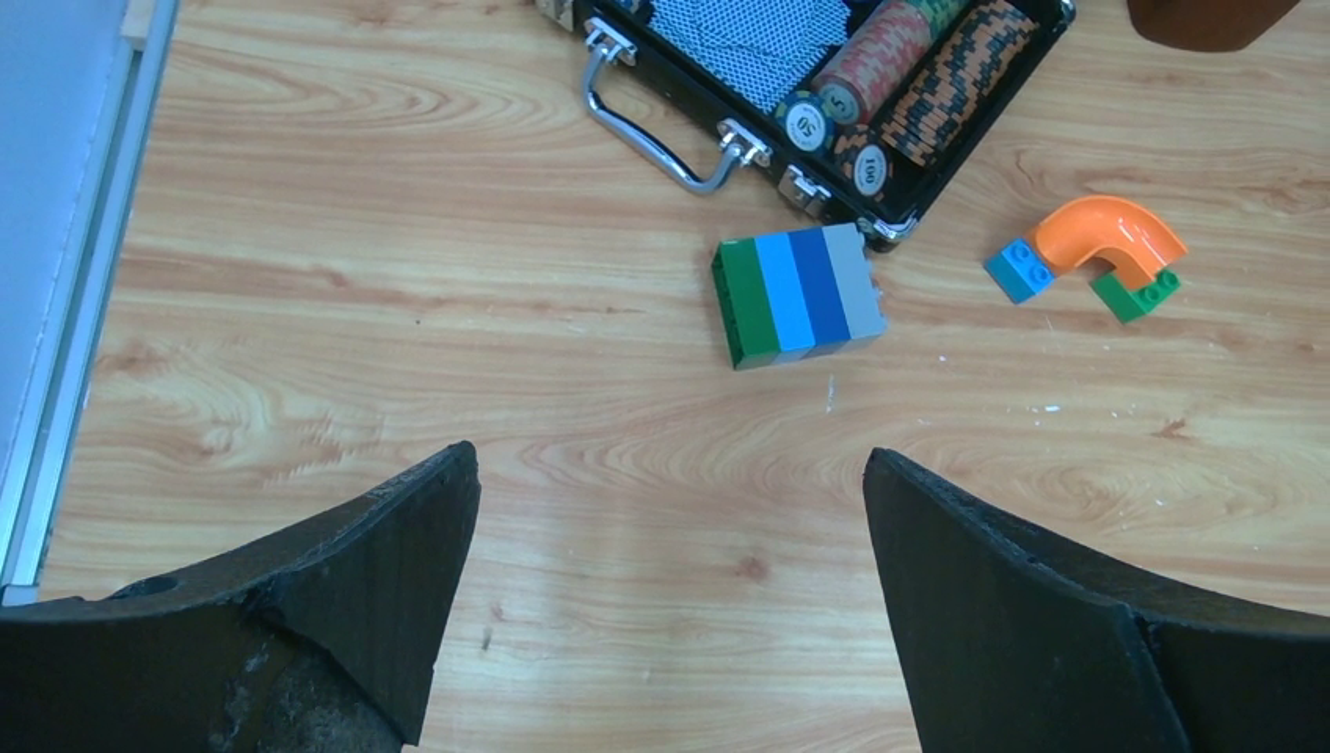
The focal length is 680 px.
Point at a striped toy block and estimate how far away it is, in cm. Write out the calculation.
Pixel: (800, 312)
Endpoints: (722, 309), (869, 277)
Size in the image = √((869 − 722)² + (309 − 277)²) = 150 px
Physical size ≈ 8.0 cm
Depth = focal length × physical size ÷ size in the image = 680 × 8.0 ÷ 150 = 36.3 cm
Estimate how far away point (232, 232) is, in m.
0.36
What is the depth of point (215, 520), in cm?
33.4
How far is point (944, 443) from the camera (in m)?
0.38
